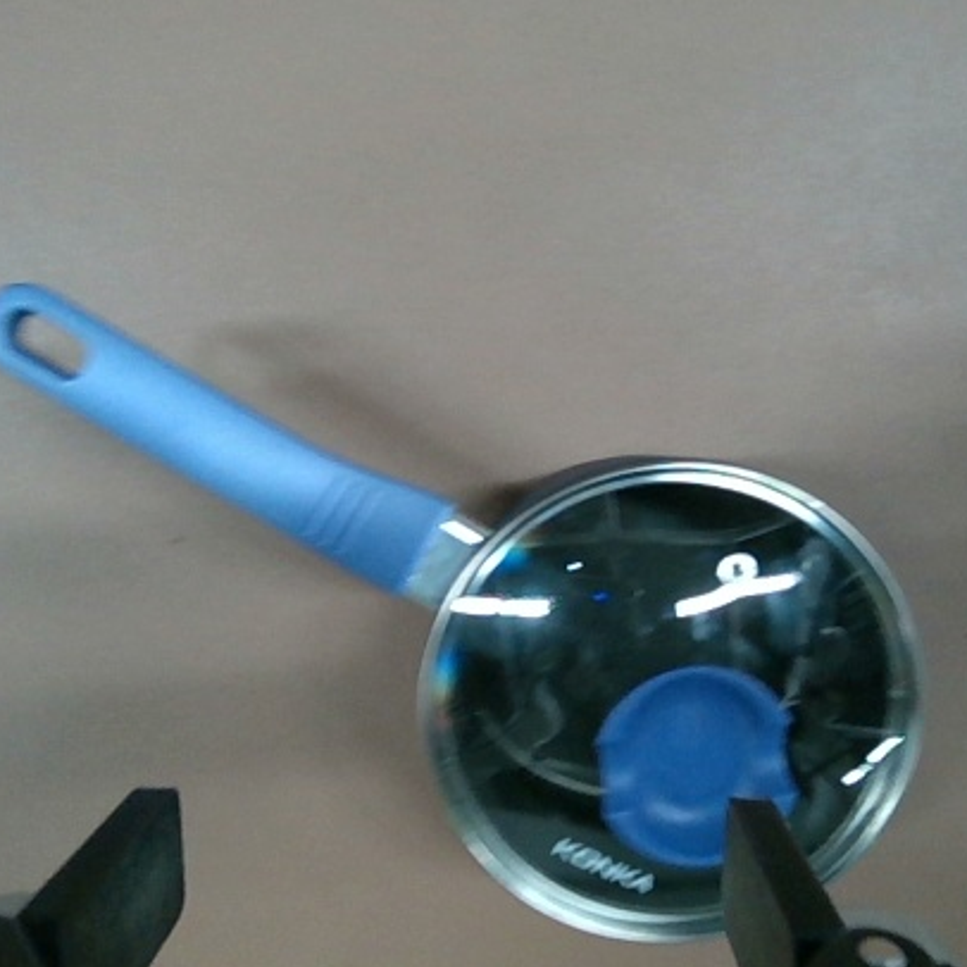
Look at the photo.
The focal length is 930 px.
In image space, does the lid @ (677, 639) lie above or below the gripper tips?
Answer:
Above.
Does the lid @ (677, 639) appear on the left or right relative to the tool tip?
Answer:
Right.
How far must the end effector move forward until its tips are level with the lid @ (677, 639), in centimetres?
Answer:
Approximately 14.7 cm.
